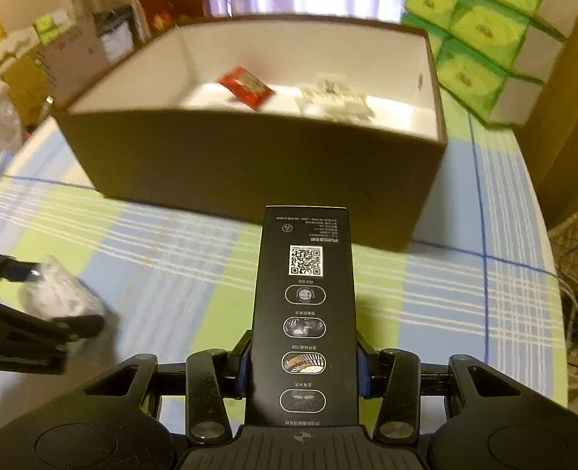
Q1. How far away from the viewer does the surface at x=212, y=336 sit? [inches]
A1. Approx. 9.0 inches

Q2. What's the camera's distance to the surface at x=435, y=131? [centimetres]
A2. Approx. 19.6 centimetres

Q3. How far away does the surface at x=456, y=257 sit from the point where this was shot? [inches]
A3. Approx. 10.0 inches

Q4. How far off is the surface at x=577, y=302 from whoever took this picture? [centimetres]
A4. Approx. 48.3 centimetres

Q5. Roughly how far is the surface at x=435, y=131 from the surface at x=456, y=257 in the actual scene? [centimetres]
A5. Approx. 11.8 centimetres

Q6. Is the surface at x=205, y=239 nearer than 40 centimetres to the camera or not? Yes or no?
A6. Yes

